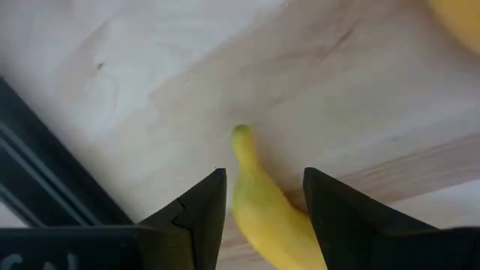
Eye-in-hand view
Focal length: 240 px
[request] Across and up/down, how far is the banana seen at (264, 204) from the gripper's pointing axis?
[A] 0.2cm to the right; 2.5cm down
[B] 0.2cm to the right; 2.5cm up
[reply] A
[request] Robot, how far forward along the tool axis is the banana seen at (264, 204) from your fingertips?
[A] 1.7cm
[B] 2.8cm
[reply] A
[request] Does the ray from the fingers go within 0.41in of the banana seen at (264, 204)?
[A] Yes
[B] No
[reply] B
